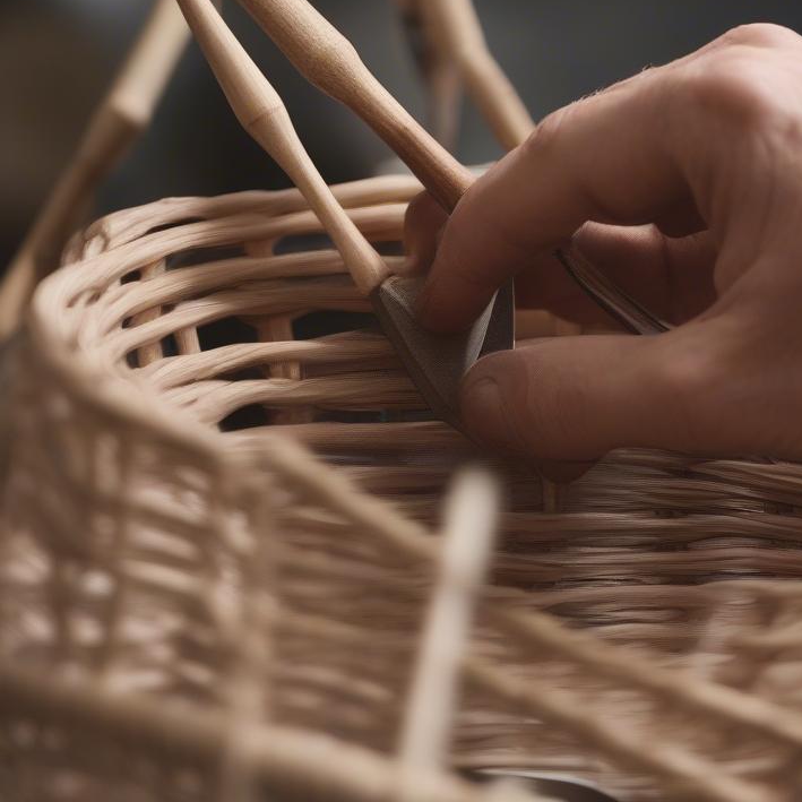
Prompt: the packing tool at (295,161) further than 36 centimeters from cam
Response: Yes

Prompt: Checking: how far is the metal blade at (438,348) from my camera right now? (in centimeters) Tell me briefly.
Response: Roughly 59.6 centimeters from the viewpoint.

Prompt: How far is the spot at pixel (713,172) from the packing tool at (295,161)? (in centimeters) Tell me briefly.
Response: ~11.5 centimeters

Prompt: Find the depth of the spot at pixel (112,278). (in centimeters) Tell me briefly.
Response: The depth is 57.5 centimeters.

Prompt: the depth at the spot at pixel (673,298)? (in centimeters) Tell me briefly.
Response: It's roughly 63.3 centimeters from the lens.

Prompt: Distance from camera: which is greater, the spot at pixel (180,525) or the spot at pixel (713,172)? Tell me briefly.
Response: I think the spot at pixel (713,172).

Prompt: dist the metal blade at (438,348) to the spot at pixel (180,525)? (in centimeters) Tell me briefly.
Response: Straight line: 16.5 centimeters.

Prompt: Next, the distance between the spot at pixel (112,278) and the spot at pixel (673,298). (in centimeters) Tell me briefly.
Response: 16.0 centimeters or so.

